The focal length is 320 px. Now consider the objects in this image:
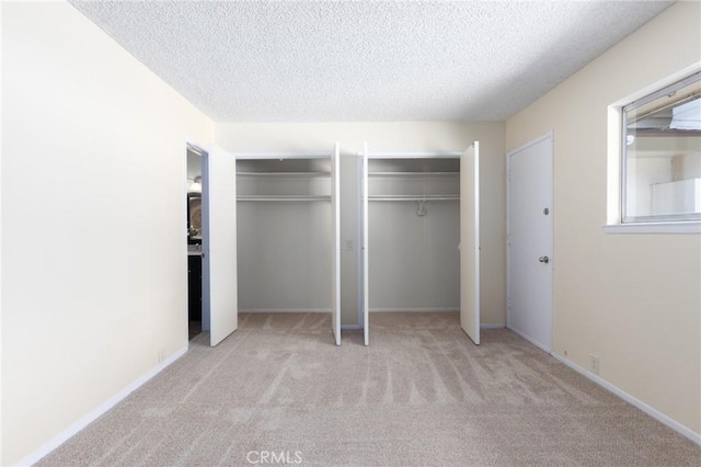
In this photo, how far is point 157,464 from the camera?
1649mm

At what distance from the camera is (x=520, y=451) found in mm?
1726

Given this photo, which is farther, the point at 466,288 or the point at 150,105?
the point at 466,288

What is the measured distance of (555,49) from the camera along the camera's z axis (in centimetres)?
234

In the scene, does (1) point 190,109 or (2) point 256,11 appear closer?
(2) point 256,11

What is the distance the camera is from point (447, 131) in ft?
12.9

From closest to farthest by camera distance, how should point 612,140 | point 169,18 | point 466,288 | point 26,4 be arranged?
1. point 26,4
2. point 169,18
3. point 612,140
4. point 466,288

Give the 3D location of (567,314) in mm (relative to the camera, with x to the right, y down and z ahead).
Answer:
(1891, 700, 2811)

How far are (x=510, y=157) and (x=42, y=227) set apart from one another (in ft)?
13.7

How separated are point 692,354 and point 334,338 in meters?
2.79

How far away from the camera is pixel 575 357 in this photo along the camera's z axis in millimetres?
2699

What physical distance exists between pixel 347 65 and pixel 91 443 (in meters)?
2.97

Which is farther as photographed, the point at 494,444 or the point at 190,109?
the point at 190,109

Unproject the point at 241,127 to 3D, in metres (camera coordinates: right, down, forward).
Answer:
(-1.34, -1.30, 3.96)

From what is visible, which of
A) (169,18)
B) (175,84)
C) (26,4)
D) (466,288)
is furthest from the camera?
(466,288)

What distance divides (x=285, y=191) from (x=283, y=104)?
66.8 inches

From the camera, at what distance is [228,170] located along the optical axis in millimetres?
3738

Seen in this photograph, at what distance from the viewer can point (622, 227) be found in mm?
2203

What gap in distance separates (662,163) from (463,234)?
186cm

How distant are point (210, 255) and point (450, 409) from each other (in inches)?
102

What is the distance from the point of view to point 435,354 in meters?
3.05

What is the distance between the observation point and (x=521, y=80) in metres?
2.84

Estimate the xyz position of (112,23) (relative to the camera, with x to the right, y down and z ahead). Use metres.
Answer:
(-1.51, -1.33, 2.04)
